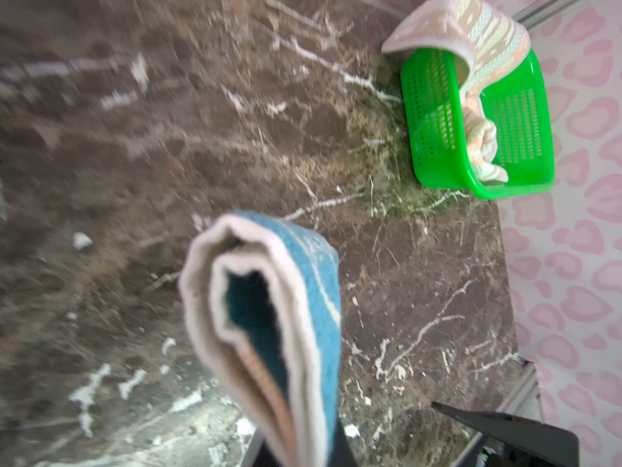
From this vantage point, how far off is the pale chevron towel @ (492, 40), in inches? ~17.5 in
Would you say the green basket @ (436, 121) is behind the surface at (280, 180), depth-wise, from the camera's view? yes
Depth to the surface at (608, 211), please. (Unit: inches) ~21.1 in
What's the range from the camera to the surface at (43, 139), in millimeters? ~183 mm
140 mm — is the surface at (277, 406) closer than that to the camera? yes
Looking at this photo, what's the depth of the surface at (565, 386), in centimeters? ~62.4 cm
